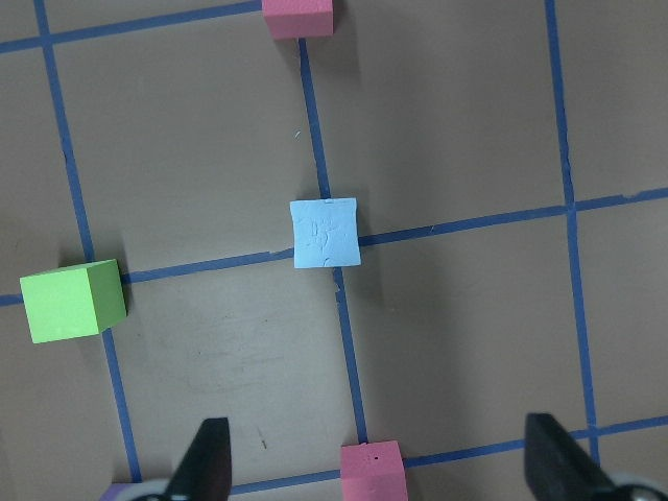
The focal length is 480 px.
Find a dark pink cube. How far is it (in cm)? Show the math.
Position in the image: (374, 471)
Edge pixels: (340, 475), (404, 470)
Apparent size = √((404 - 340)² + (475 - 470)²) = 64 px
Real size ≈ 6.0 cm
Distance from the camera = focal length × real size / apparent size = 480 × 6.0 / 64 = 45.0 cm
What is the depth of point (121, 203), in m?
0.475
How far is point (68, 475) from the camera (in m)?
0.503
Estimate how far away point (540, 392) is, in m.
0.501
